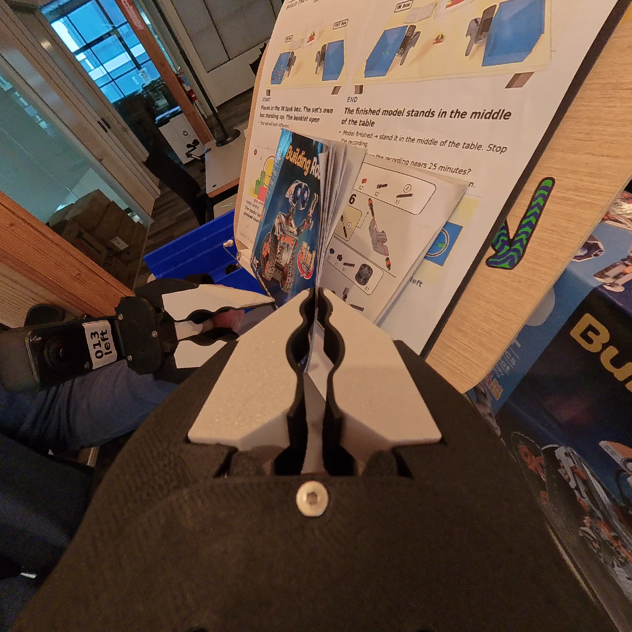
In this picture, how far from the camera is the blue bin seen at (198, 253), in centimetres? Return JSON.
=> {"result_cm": 60.2}
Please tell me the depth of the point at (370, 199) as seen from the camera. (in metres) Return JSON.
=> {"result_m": 0.187}
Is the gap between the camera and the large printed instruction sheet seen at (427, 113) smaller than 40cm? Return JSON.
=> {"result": true}
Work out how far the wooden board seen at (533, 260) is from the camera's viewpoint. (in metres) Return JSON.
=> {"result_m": 0.128}
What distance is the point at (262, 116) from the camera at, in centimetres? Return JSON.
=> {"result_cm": 28.2}
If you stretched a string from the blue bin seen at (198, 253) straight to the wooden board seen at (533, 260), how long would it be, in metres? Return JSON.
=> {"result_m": 0.613}
